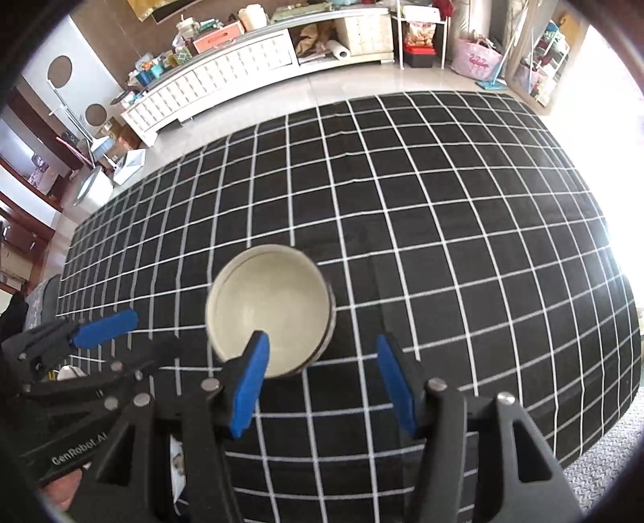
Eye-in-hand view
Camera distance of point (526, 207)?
21.3 centimeters
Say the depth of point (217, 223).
28.0 centimeters
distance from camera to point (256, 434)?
19.1 centimeters
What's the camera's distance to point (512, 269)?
19.6 centimeters
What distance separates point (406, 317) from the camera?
20.5 centimeters
